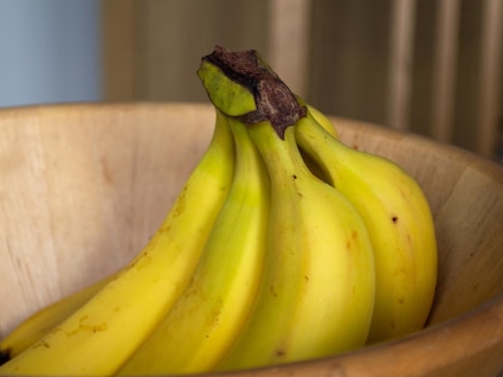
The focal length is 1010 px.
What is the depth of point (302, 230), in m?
0.42
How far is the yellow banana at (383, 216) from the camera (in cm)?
48.2
